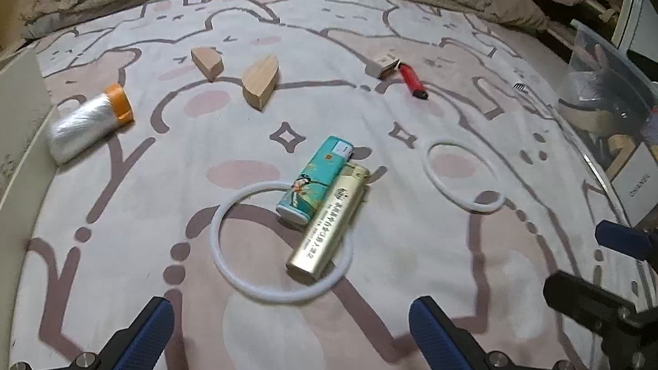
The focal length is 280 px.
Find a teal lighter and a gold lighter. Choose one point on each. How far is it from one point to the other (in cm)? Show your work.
Teal lighter: at (300, 201), depth ≈ 16.4 cm
Gold lighter: at (328, 224), depth ≈ 15.7 cm
Offset in the image plane ≈ 2.0 cm
Depth offset = 16.4 − 15.7 = 0.7 cm
Distance = √(offset in the image plane² + depth offset²) = √(2.0² + 0.7²) = 2.1 cm
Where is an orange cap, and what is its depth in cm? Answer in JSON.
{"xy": [119, 102], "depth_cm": 20.4}
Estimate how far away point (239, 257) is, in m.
0.153
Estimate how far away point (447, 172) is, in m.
0.197
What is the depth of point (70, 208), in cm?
16.9
